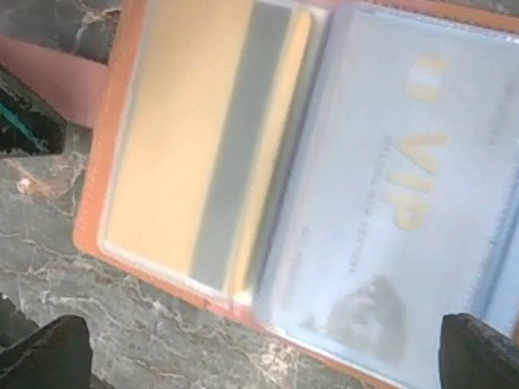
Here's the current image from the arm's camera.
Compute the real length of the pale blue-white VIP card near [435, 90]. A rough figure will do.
10cm
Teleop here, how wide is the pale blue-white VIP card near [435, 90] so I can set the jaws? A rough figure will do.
6cm
